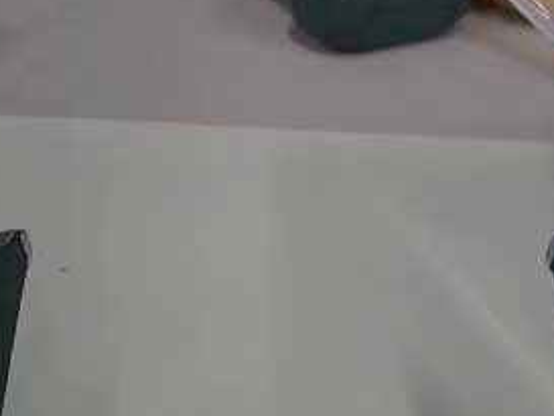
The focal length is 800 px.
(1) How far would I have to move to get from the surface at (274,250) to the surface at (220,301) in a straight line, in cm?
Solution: 2.6cm
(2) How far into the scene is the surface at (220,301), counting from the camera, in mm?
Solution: 199mm
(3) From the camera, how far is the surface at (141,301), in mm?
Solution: 196mm
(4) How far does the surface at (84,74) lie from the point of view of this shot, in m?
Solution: 0.306m
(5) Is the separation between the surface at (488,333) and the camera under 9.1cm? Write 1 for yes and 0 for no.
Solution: 0
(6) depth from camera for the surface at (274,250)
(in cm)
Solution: 21.8cm
